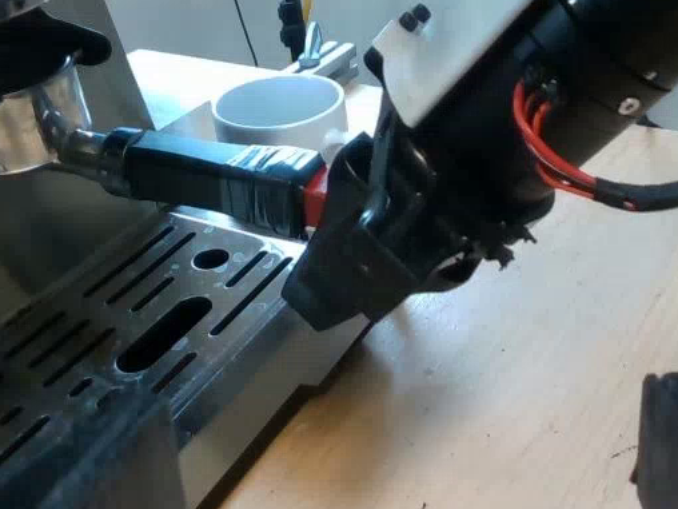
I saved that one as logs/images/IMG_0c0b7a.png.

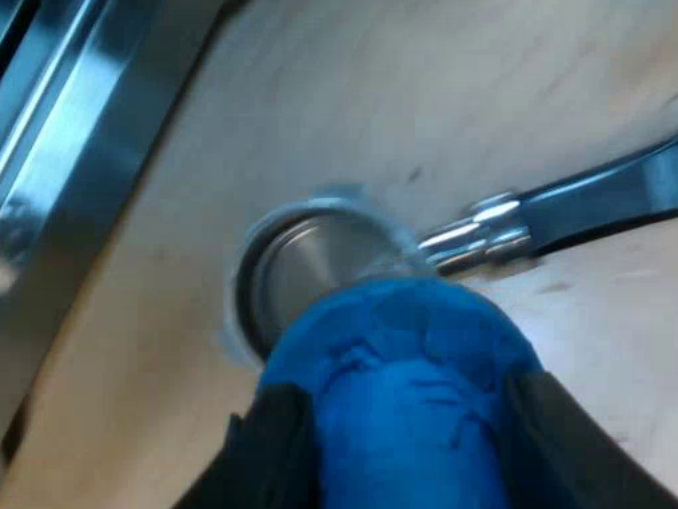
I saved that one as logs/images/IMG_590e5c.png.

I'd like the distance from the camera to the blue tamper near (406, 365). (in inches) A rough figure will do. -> About 5 inches from the camera.
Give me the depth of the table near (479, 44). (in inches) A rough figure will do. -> That's 11 inches.
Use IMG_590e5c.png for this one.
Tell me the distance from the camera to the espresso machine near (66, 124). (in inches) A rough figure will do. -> About 9 inches from the camera.
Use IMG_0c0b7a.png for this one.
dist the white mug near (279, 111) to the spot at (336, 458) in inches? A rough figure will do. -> Somewhere around 10 inches.
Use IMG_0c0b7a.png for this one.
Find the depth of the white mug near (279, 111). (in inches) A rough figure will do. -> About 21 inches from the camera.
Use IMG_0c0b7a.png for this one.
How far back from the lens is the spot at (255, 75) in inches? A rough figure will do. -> It's roughly 31 inches from the lens.
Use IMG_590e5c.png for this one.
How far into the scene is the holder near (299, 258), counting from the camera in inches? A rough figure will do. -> Roughly 10 inches from the viewpoint.
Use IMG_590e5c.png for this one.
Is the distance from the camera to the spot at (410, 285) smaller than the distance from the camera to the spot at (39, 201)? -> Yes.
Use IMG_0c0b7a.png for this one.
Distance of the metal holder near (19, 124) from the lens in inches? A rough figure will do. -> 12 inches, roughly.
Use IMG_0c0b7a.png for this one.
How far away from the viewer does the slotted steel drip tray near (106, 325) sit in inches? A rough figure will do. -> Close to 15 inches.
